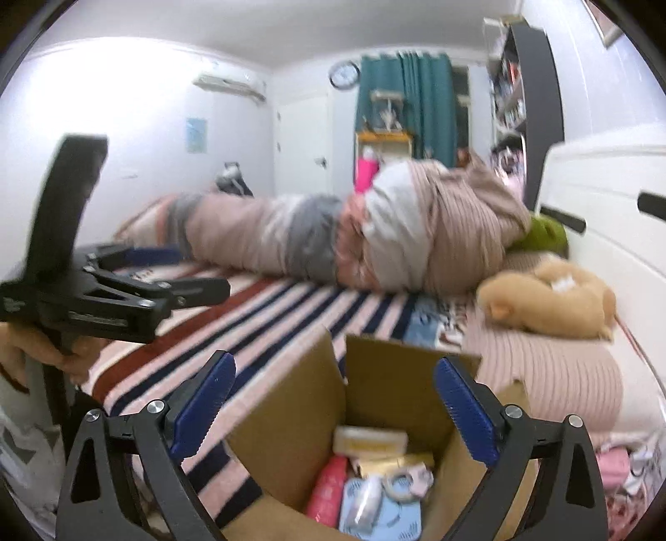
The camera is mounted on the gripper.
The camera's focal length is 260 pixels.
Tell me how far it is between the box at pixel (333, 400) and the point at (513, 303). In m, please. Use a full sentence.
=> Measured in 3D, the distance from the box at pixel (333, 400) to the point at (513, 303) is 0.352 m.
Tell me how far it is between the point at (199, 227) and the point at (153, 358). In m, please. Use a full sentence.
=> Measured in 3D, the distance from the point at (199, 227) to the point at (153, 358) is 0.528 m.
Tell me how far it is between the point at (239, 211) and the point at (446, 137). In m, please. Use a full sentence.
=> Measured in 3D, the distance from the point at (239, 211) to the point at (446, 137) is 2.585 m.
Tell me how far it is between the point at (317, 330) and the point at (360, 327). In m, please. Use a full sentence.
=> Measured in 3D, the distance from the point at (317, 330) to the point at (360, 327) is 0.095 m.
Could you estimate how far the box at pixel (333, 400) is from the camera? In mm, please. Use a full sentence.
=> The box at pixel (333, 400) sits 253 mm from the camera.
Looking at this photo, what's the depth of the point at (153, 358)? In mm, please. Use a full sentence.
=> From the viewpoint of this photo, the point at (153, 358) is 407 mm away.
